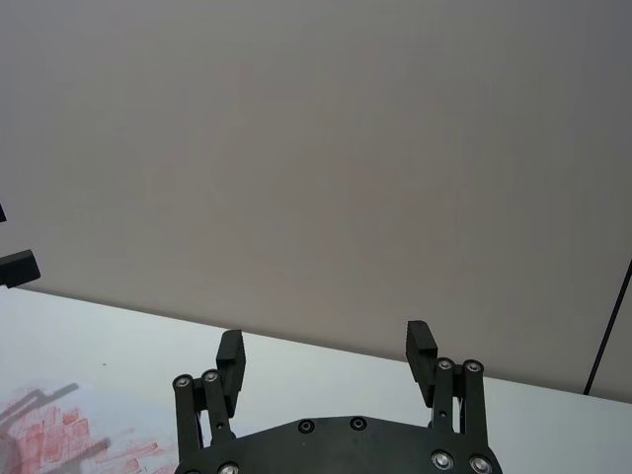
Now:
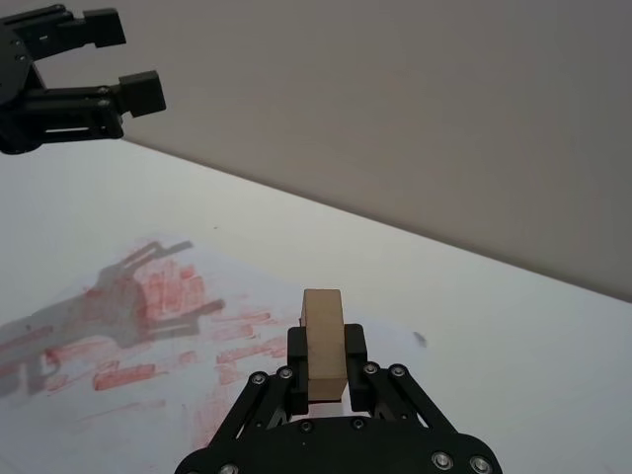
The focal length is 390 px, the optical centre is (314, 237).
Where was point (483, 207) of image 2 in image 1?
[342, 311]
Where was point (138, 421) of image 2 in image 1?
out of view
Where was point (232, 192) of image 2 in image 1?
[122, 326]
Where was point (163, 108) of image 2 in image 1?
[38, 276]
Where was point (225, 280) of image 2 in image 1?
[112, 418]
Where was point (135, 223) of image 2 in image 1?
[15, 374]
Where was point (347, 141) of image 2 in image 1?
[224, 269]
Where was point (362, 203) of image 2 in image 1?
[246, 320]
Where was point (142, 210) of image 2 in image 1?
[24, 359]
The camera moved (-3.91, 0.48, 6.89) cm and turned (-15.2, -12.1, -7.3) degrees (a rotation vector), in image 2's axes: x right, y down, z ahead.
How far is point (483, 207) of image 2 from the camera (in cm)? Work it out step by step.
Same point in image 1: (342, 311)
Lens distortion: small
With the camera's turn undone = (342, 311) rotated by (15.2, 12.1, 7.3) degrees = (423, 216)
Disparity in x = 423 - 483 = -60 px
Pixels from centre = 423 - 314 = 109 px
Depth = (focal length × move right - pixels from centre × move ahead) / disparity = (390 × (-3.91) - 109 × 6.89) / (-60) = (-1524.9 - 751.01) / (-60) = -2275.91 / (-60) = 37.9 cm
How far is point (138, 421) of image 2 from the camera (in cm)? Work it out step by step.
Same point in image 1: out of view, so can't triangulate
Depth by eye ≈ 25.4 cm
